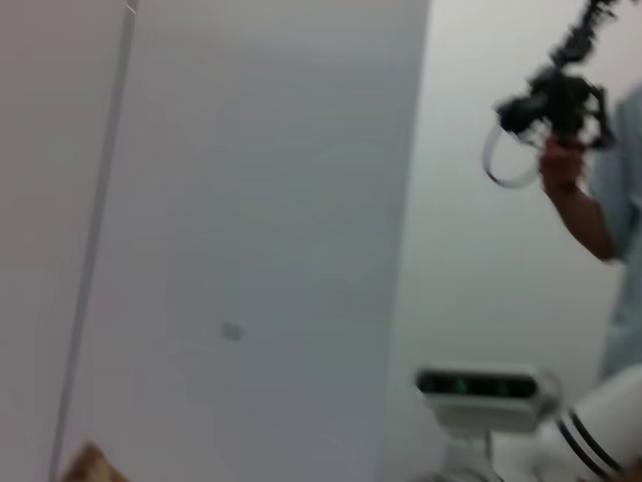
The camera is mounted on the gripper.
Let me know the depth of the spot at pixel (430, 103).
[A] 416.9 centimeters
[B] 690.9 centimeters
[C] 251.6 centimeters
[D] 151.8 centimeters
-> [D]
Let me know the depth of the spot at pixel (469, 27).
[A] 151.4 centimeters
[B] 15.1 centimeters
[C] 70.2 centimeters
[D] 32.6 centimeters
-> [A]
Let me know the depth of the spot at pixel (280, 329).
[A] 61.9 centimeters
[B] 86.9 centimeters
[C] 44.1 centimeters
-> [B]
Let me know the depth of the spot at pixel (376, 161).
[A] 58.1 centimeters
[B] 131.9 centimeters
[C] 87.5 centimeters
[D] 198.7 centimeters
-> [C]
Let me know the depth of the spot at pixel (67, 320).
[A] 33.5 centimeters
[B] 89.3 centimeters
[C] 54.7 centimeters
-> [B]
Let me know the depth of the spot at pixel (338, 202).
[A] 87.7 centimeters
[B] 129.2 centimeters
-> [A]
